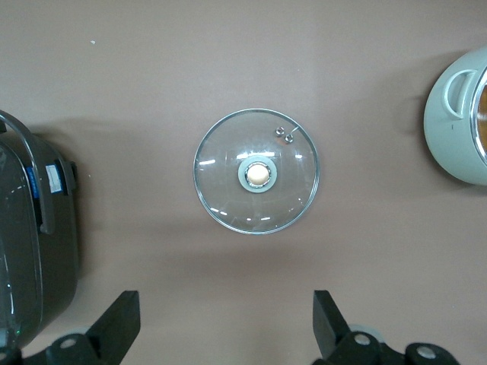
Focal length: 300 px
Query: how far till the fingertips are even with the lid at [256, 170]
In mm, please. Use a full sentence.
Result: Projected onto the approach axis, the distance from the fingertips to the lid at [256, 170] comes to 369 millimetres.
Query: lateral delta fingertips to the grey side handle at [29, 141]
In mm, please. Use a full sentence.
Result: The side offset from the fingertips to the grey side handle at [29, 141] works out to 303 millimetres to the left.
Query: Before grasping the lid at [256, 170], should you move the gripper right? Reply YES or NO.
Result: YES.
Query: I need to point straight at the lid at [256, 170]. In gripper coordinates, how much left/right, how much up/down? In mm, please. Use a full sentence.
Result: The sideways and vertical offset from the gripper's axis to the lid at [256, 170] is 28 millimetres to the right and 57 millimetres up.
